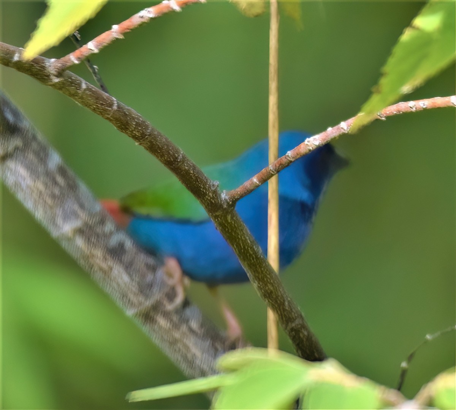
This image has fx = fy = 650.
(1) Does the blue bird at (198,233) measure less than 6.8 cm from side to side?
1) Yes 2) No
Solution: 1
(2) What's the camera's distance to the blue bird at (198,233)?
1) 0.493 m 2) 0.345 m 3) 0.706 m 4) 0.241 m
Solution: 4
